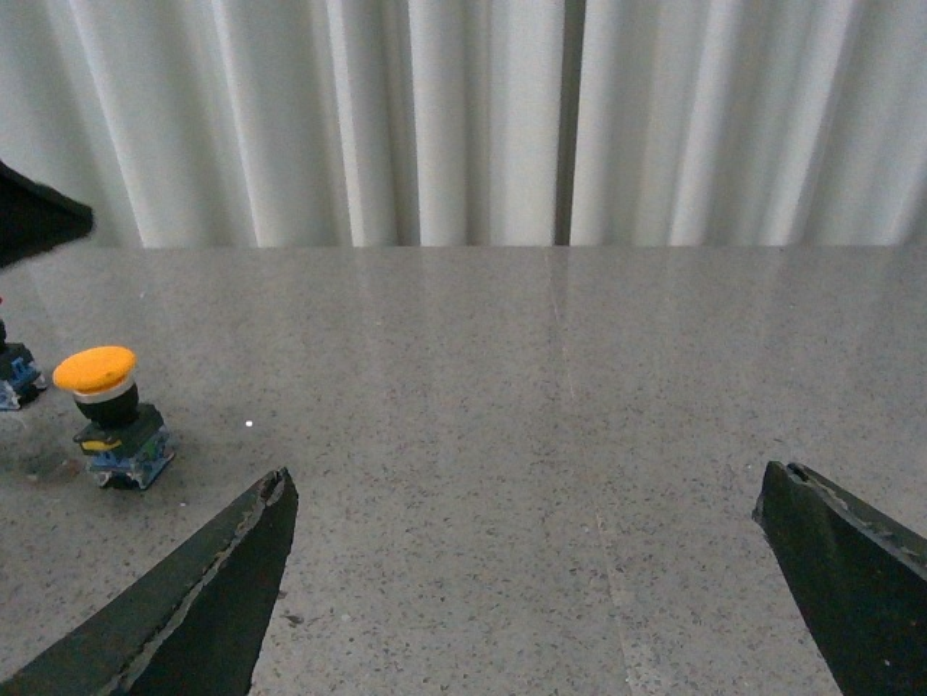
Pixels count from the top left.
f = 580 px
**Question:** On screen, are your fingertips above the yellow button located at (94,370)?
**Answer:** No

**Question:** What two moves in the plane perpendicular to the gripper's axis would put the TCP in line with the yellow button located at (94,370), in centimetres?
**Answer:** Left: 20.3 centimetres / down: 8.9 centimetres

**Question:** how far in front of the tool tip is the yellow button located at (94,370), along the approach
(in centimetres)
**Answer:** Around 18.1 centimetres

